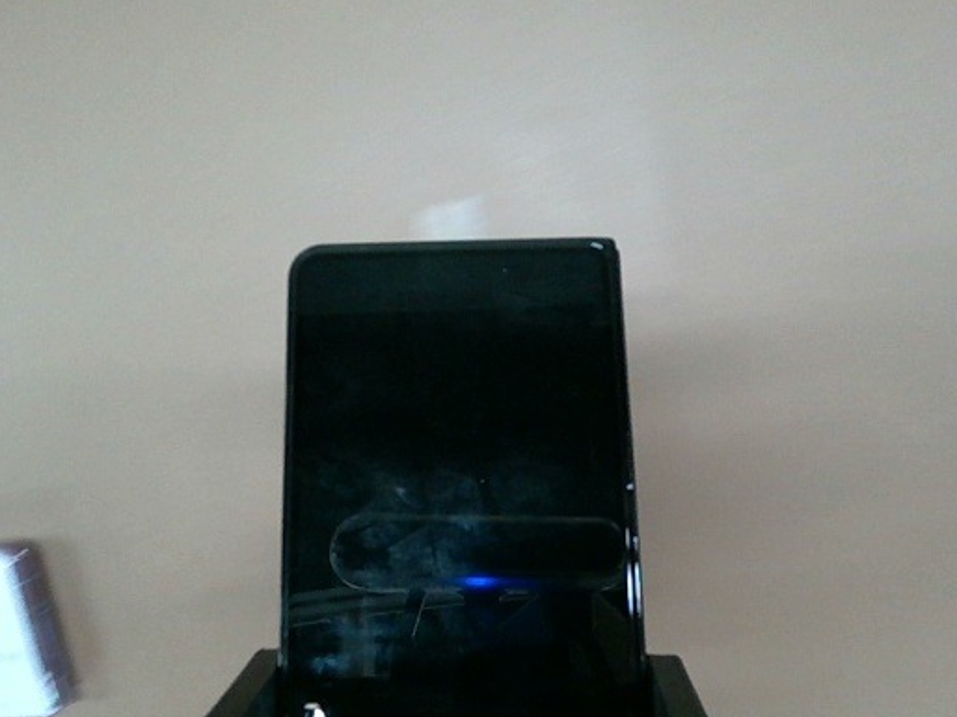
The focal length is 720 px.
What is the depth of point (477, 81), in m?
0.30
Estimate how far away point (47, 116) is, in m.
0.30
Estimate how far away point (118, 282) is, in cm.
31.7
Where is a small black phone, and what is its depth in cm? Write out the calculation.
Location: (464, 676)
Edge pixels: (283, 541), (635, 541)
Apparent span = 635 - 283 = 352 px
Actual span ≈ 6.5 cm
Depth = focal length * actual span / apparent span = 720 * 6.5 / 352 = 13.3 cm
